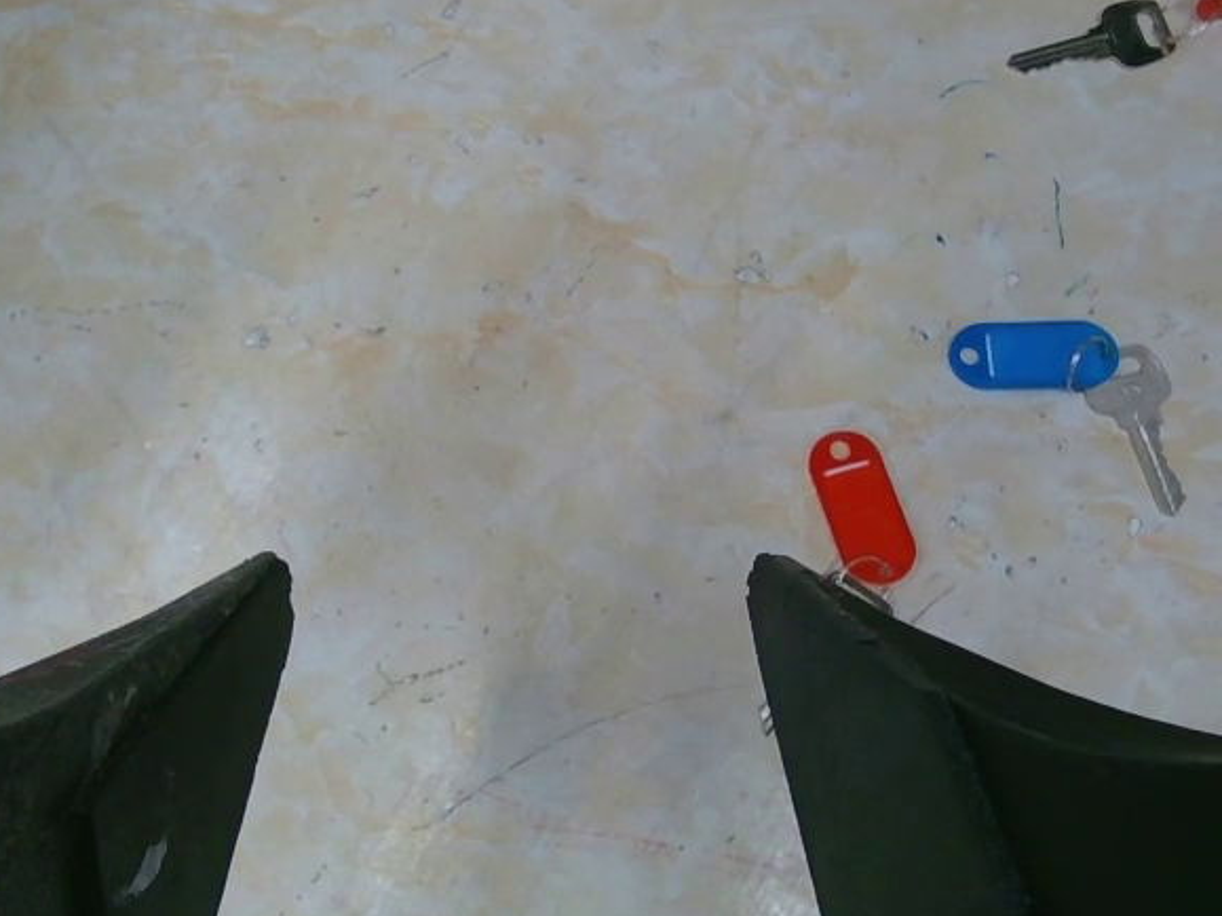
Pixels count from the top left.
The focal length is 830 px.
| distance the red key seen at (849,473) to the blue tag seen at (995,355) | 2.3 inches |
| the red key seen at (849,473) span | 1.9 inches |
